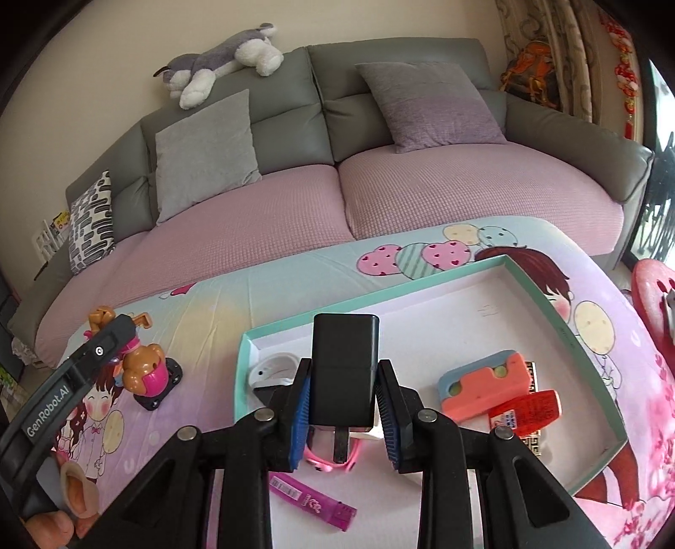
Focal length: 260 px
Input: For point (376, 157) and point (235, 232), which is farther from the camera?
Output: Point (376, 157)
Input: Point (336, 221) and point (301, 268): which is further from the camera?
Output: Point (336, 221)
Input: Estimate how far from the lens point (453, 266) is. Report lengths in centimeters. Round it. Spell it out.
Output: Twenty-eight centimetres
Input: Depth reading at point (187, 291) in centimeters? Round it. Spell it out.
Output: Thirty-seven centimetres
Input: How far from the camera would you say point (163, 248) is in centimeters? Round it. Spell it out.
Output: Fifty-three centimetres
